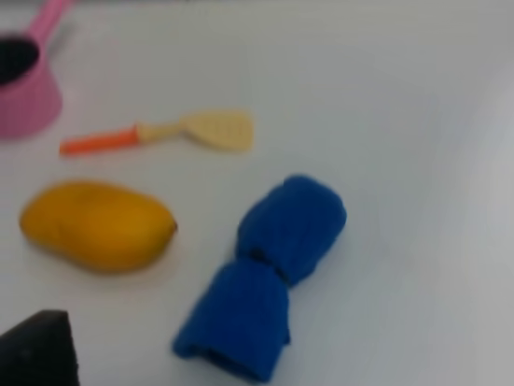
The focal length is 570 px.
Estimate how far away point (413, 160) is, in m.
0.509
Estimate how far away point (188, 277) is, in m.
0.451
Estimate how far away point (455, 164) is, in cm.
50.4
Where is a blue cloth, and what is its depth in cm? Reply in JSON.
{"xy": [235, 328], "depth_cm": 37.1}
